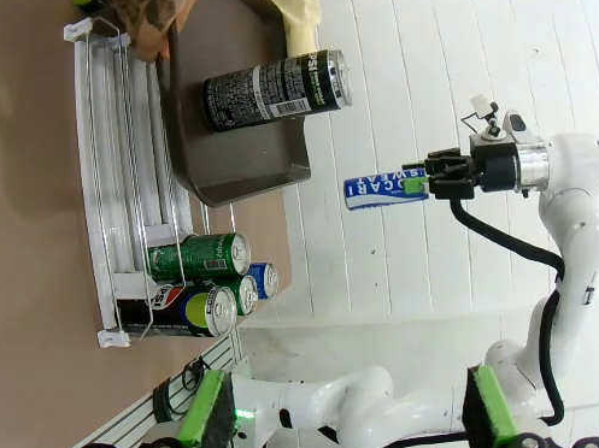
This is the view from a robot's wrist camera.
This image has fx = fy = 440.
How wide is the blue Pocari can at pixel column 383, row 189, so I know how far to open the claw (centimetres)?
4.7 cm

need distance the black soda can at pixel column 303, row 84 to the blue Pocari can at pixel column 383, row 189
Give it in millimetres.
288 mm

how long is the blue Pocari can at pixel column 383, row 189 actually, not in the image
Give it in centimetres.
12.7 cm

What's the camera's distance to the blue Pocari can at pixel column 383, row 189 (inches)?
25.7 in

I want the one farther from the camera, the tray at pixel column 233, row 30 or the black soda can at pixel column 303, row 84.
the tray

